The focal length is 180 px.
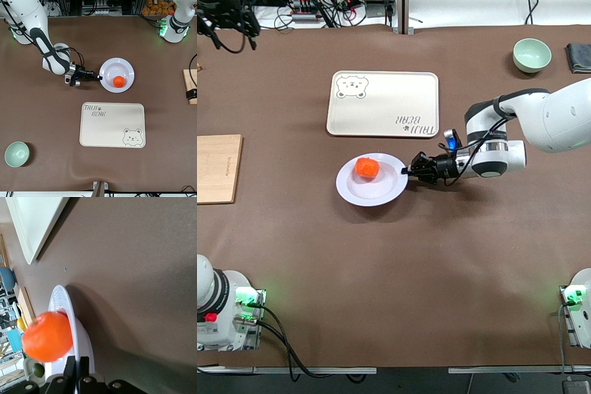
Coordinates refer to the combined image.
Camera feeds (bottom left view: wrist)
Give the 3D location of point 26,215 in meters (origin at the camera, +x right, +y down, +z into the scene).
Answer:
(-0.131, -0.145, 0.319)

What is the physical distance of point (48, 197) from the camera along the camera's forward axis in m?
0.211

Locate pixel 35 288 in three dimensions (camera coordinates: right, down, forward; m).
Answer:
(-0.173, -0.018, 0.479)

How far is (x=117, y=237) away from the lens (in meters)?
0.134

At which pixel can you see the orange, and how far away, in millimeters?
(47, 337), 185 millimeters

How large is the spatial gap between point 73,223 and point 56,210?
0.021m

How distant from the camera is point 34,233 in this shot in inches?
12.17

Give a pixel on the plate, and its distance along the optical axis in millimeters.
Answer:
[63, 300], 214 millimeters

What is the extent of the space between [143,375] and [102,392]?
6.0 centimetres

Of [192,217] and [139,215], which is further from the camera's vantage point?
[139,215]

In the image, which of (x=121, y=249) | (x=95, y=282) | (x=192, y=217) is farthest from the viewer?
(x=95, y=282)

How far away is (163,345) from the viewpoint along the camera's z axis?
12.4 cm

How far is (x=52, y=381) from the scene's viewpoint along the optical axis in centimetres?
11.3

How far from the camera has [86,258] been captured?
0.183 meters

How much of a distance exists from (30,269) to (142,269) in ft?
1.336

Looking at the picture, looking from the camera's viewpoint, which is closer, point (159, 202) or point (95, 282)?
point (159, 202)

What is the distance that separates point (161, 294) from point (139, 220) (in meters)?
0.048

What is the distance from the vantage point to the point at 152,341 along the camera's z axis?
0.132 metres

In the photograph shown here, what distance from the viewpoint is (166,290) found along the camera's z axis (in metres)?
0.109
